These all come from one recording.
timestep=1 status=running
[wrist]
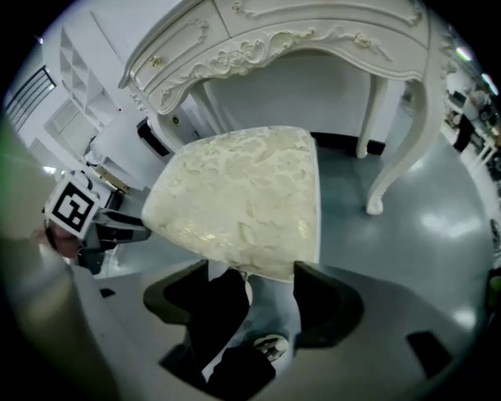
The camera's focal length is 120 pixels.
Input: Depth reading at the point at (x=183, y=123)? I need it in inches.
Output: 25.2
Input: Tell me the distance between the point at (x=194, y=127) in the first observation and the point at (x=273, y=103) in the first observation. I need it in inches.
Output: 23.3
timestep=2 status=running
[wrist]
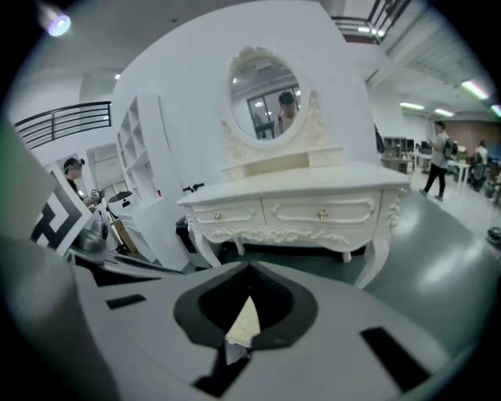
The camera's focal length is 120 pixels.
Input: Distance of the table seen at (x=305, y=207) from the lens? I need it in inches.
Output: 12.8
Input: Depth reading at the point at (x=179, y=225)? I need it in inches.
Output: 29.6
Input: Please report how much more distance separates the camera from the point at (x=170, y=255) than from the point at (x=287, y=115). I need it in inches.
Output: 15.0
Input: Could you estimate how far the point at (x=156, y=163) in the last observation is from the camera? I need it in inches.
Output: 33.3
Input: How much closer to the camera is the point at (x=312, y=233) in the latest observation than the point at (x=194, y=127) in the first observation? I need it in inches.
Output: 15.9
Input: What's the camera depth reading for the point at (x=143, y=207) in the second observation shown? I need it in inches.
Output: 31.4
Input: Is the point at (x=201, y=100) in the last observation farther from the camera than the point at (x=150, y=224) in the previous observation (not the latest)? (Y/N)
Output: Y
